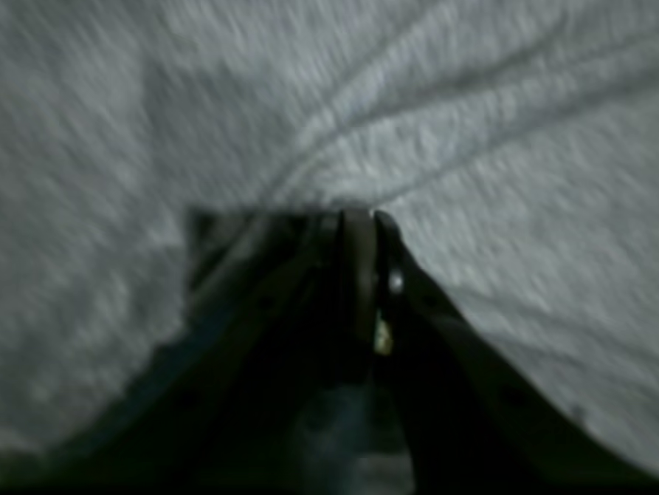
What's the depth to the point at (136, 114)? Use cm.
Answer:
Roughly 10.8 cm.
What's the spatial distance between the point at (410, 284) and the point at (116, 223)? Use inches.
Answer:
Roughly 3.1 in.
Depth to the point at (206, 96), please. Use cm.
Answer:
Roughly 10.8 cm.
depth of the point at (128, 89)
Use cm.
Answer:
Roughly 10.7 cm.
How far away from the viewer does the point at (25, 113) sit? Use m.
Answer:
Roughly 0.107 m.
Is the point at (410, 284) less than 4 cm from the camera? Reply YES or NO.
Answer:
NO.
